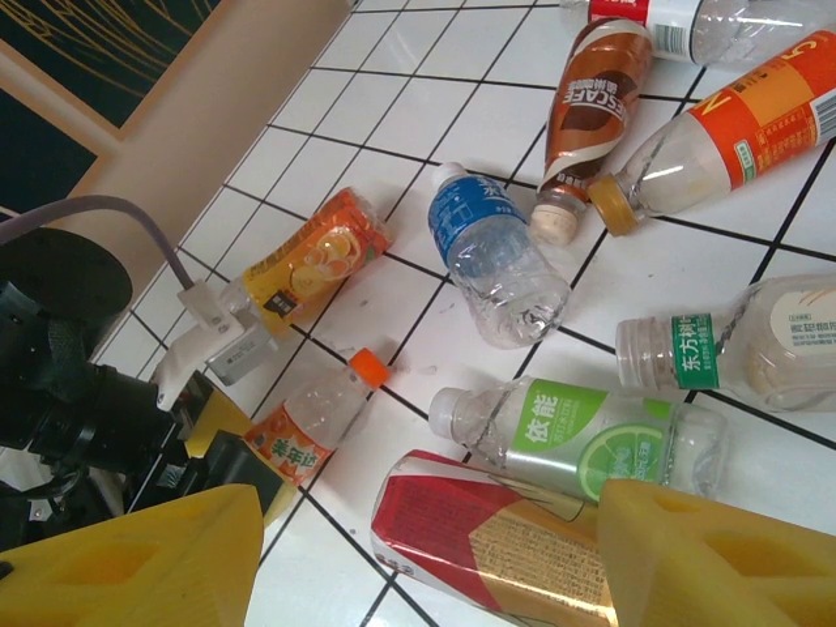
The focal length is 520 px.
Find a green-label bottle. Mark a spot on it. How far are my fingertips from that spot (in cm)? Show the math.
Where the fingertips would meet: at (429, 509), depth ≈ 9.3 cm
Green-label bottle: at (588, 438), depth ≈ 25.6 cm
Ahead = object depth - fingertip depth = 25.6 - 9.3 = 16.3 cm
Right of the fingertips ≈ 8.3 cm
Down from the fingertips ≈ 2.5 cm
Distance = √(ahead² + right² + down²) = √(16.3² + 8.3² + 2.5²) = 18.5 cm
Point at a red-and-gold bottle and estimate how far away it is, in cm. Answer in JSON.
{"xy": [510, 536], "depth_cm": 24.5}
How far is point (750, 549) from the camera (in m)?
0.070
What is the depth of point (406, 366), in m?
0.401
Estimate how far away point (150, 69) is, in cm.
64.1
